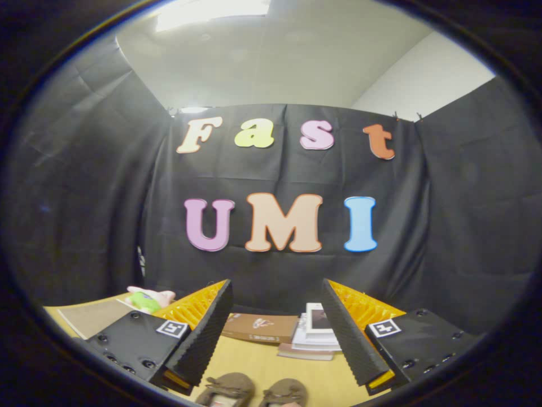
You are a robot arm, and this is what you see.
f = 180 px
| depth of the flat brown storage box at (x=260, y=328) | 486 mm |
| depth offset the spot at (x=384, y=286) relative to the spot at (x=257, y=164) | -318 mm |
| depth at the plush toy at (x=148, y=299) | 509 mm |
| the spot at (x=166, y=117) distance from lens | 1184 mm |
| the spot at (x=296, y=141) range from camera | 1070 mm |
